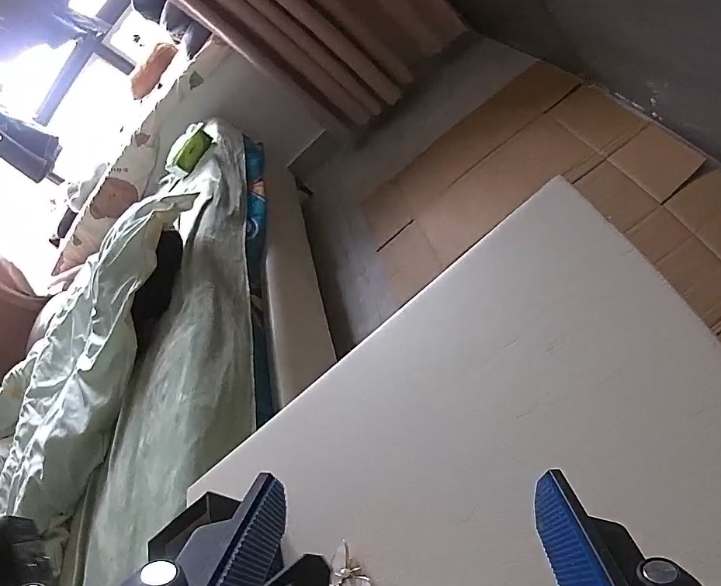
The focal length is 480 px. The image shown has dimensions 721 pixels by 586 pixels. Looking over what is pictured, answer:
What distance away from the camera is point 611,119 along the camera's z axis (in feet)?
2.88

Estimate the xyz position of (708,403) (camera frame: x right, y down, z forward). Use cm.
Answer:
(14.5, 4.2, 15.7)

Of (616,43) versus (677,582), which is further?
(616,43)

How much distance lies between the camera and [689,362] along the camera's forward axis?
0.564ft

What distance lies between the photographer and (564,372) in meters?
0.22

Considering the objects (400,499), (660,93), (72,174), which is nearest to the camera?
(400,499)

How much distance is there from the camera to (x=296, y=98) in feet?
4.94

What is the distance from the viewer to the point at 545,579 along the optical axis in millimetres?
171

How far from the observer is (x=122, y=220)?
0.87 metres

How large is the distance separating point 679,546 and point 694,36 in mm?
652

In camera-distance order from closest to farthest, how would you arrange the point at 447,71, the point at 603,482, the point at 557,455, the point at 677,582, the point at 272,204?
the point at 677,582 → the point at 603,482 → the point at 557,455 → the point at 272,204 → the point at 447,71

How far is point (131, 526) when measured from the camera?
501 mm

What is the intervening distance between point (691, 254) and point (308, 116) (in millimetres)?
1356

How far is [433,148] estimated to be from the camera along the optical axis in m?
1.29

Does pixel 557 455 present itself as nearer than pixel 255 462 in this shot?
Yes

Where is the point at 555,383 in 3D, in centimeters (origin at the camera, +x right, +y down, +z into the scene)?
(9.7, 4.4, 22.1)

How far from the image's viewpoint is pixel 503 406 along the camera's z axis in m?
0.24

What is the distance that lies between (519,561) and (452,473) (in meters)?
0.06

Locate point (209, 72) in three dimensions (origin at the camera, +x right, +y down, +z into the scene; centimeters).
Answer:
(-52.4, -76.4, 146.0)

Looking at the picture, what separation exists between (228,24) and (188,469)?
130.9cm

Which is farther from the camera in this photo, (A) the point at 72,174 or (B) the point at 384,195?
(A) the point at 72,174

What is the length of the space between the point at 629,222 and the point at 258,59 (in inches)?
46.32

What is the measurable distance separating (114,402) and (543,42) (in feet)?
4.04
